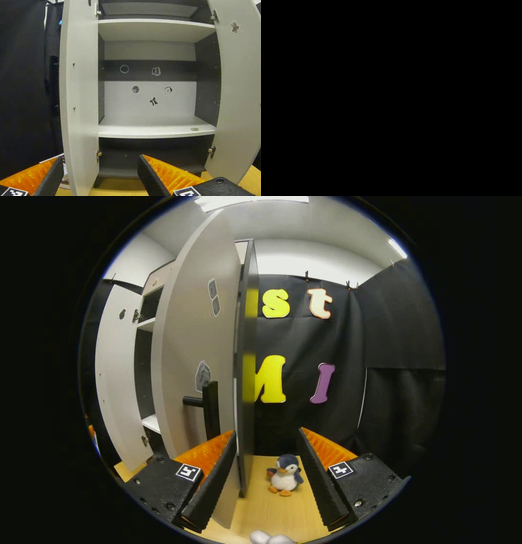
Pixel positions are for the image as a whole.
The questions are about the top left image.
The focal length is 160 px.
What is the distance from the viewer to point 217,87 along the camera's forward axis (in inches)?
20.81

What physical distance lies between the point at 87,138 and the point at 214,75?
1.744ft

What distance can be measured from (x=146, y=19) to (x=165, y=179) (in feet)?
1.682

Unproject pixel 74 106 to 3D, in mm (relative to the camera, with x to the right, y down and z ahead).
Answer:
(-102, 19, 269)

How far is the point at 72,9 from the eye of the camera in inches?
8.84

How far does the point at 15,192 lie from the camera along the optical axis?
0.058m

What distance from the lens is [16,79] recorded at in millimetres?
743

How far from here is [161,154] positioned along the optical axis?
27.38 inches

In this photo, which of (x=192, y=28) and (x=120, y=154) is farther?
(x=120, y=154)

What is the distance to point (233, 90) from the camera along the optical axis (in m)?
0.415

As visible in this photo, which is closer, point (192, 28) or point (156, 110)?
point (192, 28)

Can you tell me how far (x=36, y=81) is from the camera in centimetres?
93.3

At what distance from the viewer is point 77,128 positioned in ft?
0.942

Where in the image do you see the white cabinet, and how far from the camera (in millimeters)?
(154,60), 717 millimeters

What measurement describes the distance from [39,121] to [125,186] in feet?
2.646

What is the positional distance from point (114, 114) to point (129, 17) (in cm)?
56.5

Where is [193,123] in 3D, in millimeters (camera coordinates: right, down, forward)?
(275, 127, 619)

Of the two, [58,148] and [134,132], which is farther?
[58,148]
